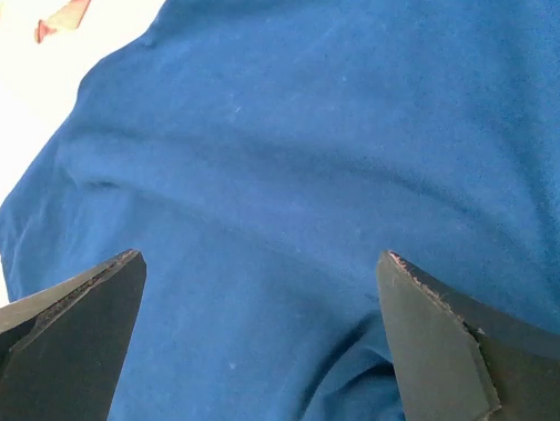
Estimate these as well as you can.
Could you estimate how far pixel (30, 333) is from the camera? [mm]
Pixel (30, 333) sits about 81 mm away.

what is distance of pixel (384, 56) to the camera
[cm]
It's 23.4 cm away.

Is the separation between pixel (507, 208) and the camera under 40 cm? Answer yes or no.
yes

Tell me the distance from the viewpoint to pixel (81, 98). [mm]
I'd estimate 347 mm.

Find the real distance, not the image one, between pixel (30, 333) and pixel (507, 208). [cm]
My estimate is 19.7 cm.

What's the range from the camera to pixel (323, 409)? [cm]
Roughly 24.0 cm.

